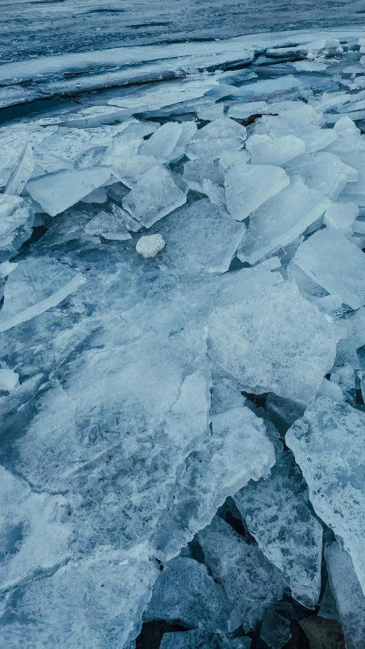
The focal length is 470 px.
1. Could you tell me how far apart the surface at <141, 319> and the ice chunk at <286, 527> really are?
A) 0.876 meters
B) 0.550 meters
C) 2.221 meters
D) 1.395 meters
A
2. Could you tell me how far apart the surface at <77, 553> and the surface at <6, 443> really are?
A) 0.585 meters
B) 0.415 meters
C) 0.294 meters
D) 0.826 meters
B
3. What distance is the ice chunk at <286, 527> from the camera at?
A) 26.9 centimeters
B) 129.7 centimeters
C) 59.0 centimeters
B
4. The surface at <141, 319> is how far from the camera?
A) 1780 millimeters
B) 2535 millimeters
A
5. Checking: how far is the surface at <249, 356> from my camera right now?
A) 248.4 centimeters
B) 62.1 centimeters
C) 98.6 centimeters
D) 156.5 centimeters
D
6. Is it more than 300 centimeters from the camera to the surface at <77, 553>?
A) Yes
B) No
B
